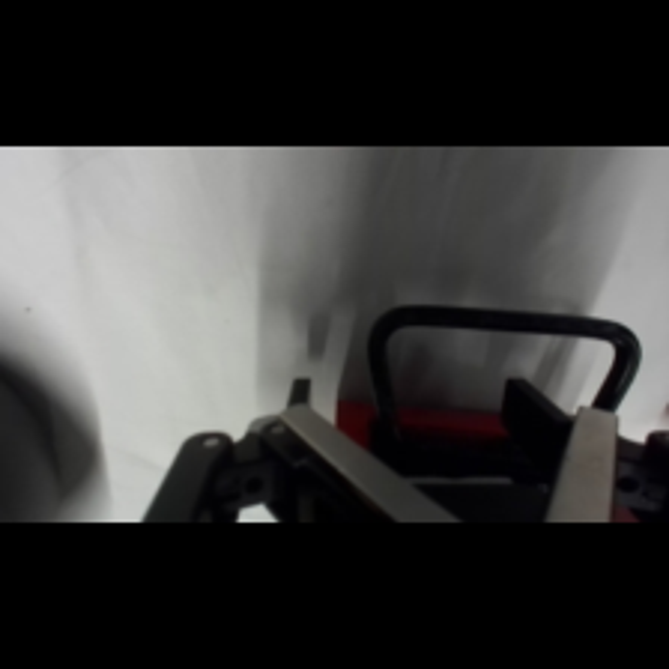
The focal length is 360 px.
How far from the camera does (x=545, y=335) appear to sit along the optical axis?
0.174 meters

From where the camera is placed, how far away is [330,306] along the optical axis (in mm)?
170

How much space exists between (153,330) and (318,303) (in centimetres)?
8.2

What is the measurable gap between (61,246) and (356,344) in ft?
0.463

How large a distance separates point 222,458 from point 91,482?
0.172 m

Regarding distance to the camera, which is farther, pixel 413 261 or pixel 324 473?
pixel 413 261

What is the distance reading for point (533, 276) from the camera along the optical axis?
0.163 m

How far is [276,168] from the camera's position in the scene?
14.7 cm

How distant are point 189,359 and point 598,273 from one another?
196 mm

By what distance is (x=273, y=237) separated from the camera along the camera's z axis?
0.158m

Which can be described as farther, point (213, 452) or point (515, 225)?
point (515, 225)

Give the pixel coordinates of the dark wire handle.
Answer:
[500, 321]

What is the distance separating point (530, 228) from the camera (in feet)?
0.507

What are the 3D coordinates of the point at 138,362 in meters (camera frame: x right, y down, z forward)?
(-0.100, 0.012, 0.183)

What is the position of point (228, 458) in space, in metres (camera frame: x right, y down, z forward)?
(-0.030, 0.033, 0.101)

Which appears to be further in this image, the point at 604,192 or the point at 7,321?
the point at 7,321

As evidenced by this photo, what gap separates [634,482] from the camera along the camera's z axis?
10.4 cm

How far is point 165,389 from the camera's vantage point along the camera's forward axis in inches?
7.44
